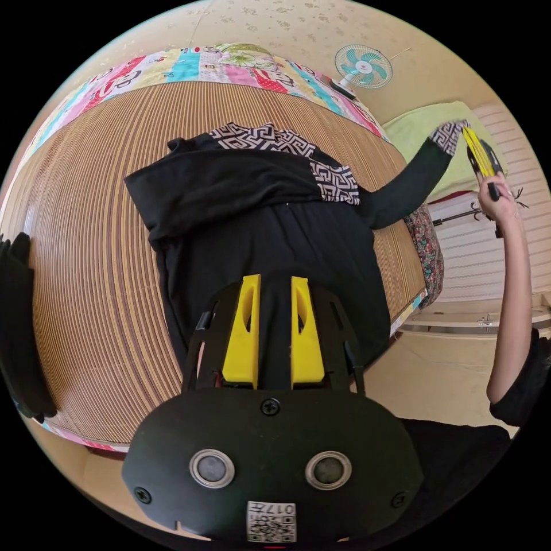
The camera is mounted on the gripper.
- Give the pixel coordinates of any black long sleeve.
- [270, 229]
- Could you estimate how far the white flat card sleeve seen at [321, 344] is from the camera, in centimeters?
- No white flat card sleeve in view, so I can't say.
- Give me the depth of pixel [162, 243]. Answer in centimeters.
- 17.3 cm
